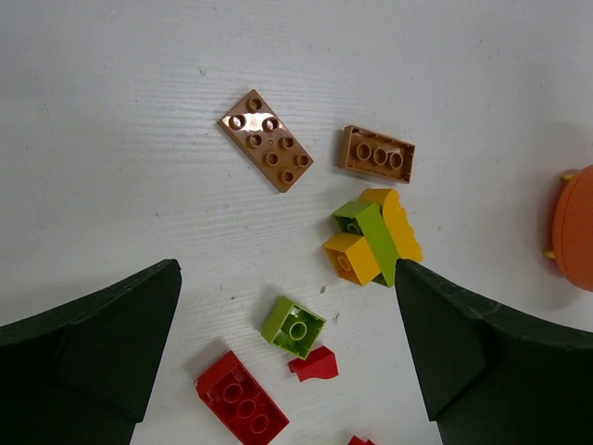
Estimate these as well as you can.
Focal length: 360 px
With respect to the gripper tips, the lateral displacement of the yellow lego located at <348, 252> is 0.040 m right.
